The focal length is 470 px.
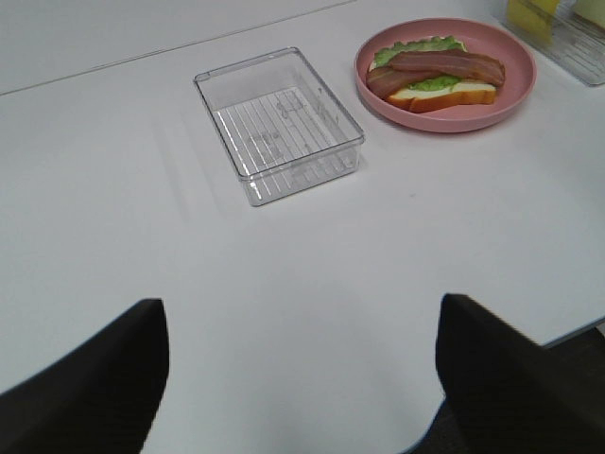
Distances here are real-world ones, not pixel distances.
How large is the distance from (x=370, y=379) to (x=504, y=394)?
28.4cm

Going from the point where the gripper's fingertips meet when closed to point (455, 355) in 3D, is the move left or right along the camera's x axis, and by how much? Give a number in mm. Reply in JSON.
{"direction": "right", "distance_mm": 36}

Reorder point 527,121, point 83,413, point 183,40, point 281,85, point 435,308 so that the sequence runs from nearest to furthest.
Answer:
point 83,413 → point 435,308 → point 527,121 → point 281,85 → point 183,40

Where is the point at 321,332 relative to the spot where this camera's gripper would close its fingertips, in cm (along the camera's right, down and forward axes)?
(1.7, 7.1, 26.1)

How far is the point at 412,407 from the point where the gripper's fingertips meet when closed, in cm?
26.0

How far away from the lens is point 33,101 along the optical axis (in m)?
0.62

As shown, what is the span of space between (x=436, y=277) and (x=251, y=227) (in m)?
0.18

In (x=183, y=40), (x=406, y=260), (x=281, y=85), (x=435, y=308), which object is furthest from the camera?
(x=183, y=40)

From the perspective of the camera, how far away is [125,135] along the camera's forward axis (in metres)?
0.56

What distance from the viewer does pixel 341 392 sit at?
1.148 feet

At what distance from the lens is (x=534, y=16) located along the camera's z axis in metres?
0.60

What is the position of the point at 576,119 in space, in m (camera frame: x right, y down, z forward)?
(0.308, -0.097, 0.527)

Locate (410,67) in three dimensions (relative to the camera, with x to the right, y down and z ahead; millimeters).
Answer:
(130, -163, 552)

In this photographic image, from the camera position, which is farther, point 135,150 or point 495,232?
point 135,150

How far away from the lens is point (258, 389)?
14.00 inches

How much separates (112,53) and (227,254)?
0.42 m

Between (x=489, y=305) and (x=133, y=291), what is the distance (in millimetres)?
307

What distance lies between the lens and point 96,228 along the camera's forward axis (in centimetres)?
47.1

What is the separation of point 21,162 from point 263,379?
39.3 centimetres

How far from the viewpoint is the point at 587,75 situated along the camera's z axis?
568 mm

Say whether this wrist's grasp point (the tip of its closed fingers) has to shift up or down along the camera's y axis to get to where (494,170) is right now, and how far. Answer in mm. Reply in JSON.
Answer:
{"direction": "up", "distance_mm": 68}

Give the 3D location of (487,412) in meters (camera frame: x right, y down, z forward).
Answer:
(0.037, 0.042, 0.095)

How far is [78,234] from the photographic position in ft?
1.54

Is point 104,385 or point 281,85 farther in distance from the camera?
point 281,85

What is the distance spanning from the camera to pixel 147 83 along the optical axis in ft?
2.07

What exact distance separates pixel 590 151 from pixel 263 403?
1.363 feet

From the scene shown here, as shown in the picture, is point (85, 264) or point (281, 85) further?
point (281, 85)
